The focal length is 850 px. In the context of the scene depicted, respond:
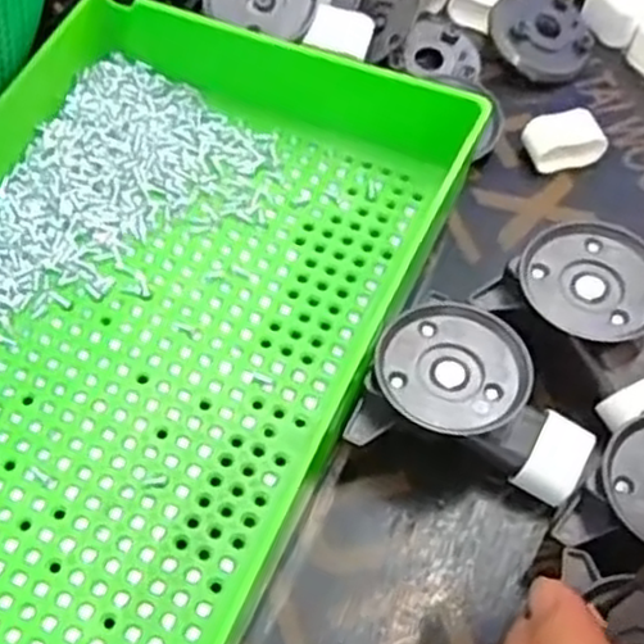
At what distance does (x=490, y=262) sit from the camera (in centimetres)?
30.6

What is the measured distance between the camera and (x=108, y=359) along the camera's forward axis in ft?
0.839

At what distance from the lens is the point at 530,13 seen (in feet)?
1.186

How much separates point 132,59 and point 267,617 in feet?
0.699

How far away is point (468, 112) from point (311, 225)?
0.199ft

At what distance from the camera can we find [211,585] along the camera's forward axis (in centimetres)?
21.7

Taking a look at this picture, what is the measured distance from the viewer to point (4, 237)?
0.907ft

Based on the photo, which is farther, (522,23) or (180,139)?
(522,23)

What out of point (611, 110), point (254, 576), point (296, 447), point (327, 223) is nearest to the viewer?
point (254, 576)

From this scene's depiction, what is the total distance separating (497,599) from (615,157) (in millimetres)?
182

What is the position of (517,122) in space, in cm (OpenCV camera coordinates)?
(7.1, -7.2, 34.4)

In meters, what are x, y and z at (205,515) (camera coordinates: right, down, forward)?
(-0.032, 0.054, 0.228)

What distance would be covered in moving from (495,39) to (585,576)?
0.224 metres

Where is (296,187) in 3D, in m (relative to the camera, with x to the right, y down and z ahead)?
(-0.010, -0.045, 0.304)

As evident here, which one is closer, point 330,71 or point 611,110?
point 330,71

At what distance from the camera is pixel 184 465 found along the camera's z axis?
9.30 inches

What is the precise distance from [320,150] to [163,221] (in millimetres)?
64

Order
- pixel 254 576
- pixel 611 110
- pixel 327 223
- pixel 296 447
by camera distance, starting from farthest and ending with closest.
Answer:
pixel 611 110 → pixel 327 223 → pixel 296 447 → pixel 254 576

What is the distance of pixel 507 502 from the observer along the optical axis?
256mm

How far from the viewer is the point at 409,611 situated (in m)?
0.229

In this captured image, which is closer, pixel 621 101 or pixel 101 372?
pixel 101 372

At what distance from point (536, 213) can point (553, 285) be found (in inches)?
2.28

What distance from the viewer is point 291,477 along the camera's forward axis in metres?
0.238
